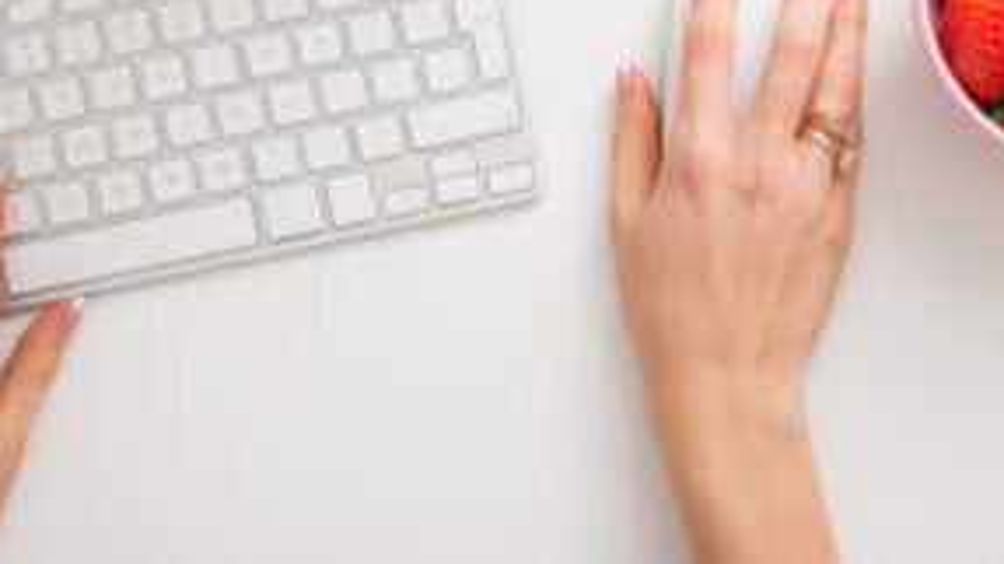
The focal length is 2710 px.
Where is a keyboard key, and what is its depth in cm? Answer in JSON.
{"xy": [131, 246], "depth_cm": 93.6}
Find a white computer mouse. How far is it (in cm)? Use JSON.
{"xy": [753, 1], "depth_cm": 93.8}
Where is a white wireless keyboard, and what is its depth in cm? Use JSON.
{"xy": [159, 82], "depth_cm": 93.8}
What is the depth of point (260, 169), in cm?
93.4
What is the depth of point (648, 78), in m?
0.946
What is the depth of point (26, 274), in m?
0.942
